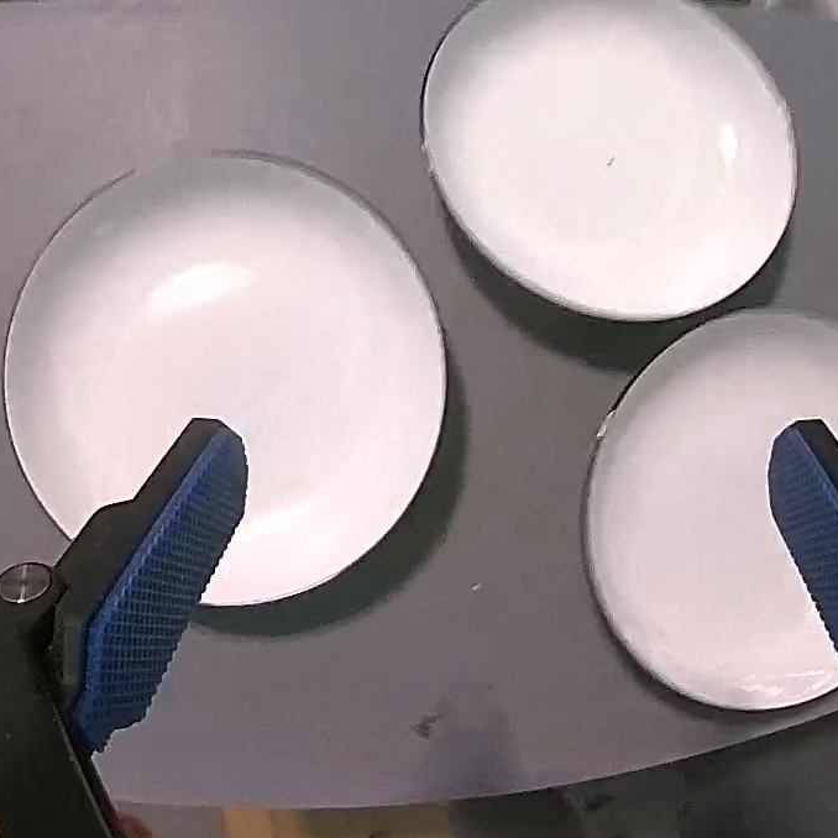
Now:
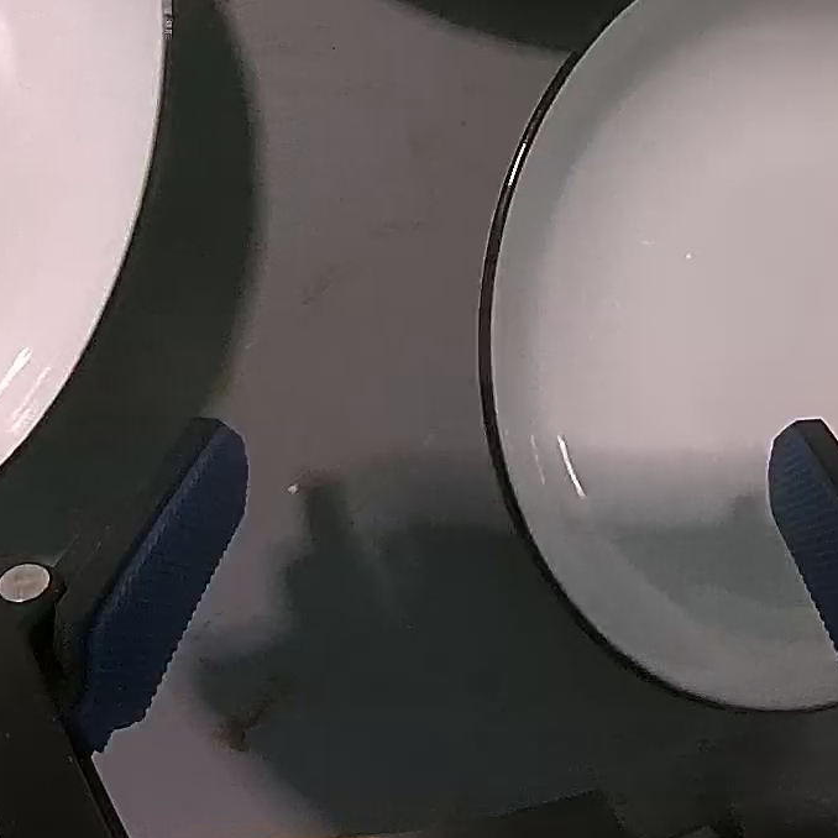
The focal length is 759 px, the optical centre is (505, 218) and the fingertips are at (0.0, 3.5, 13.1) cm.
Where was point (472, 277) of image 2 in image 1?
[576, 487]
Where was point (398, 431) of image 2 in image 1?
[528, 565]
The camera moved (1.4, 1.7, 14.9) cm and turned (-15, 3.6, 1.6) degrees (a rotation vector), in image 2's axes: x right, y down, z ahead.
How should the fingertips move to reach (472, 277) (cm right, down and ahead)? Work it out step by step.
Same point in image 1: (576, 487)
Lens distortion: too large to triangulate
Depth: about 14.0 cm
Right of the camera = (x - centre x) * depth / focal length = (472 - 505) * 14.0 / 759 = -0.6 cm
Down from the camera = (y - centre y) * depth / focal length = (277 - 218) * 14.0 / 759 = 1.1 cm
Offset = (right, down, depth) - fingertips = (-0.6, 1.1, 14.0) - (0.0, 3.5, 13.1) = (-0.6, -2.4, 0.9) cm
Between the fingers? no
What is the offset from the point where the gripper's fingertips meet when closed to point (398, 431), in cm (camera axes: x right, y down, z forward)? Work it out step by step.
Same point in image 1: (528, 565)
Lens distortion: too large to triangulate
Depth: about 13.4 cm
Right of the camera: about -2.0 cm
Down from the camera: about 3.9 cm
Offset = (right, down, depth) - fingertips = (-2.0, 3.9, 13.4) - (0.0, 3.5, 13.1) = (-2.0, 0.4, 0.3) cm
Between the fingers? yes
